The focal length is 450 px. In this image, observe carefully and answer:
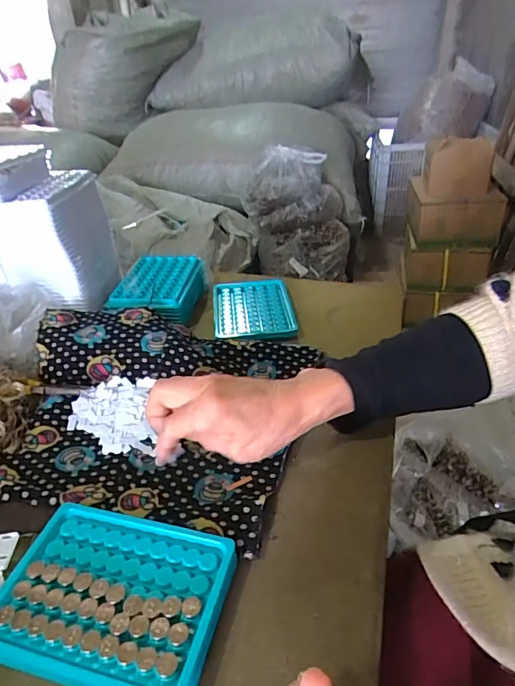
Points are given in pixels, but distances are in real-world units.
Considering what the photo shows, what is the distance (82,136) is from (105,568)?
2.363 m

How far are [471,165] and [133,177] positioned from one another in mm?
1360

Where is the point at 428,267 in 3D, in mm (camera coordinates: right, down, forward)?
(659, -288, 1755)

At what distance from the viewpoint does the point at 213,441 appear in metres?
0.344

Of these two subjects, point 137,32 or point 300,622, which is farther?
point 137,32

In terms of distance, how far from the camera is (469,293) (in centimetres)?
182.0

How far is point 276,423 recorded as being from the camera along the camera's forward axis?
33.0cm

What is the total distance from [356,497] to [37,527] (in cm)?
24.2

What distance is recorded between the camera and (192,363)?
46.0cm

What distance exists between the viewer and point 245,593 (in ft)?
0.939

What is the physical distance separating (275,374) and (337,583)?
0.222m

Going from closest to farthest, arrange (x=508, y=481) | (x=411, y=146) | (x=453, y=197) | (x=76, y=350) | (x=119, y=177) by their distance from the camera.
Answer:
1. (x=76, y=350)
2. (x=508, y=481)
3. (x=453, y=197)
4. (x=119, y=177)
5. (x=411, y=146)

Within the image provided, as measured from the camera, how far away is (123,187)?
1862 mm

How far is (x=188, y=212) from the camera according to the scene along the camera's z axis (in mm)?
2114

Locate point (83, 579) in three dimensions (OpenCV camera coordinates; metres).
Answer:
(-0.107, 0.146, 0.273)

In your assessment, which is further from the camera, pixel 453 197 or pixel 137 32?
pixel 137 32

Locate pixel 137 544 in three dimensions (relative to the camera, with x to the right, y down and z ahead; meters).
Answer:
(-0.081, 0.136, 0.298)

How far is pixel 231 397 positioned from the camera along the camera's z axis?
331mm

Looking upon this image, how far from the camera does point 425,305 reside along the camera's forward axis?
182.9 centimetres

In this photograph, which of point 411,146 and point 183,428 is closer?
point 183,428

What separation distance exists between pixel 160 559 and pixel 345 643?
0.410ft

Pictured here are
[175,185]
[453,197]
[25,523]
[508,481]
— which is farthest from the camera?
[175,185]

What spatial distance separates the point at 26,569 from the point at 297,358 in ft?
0.990
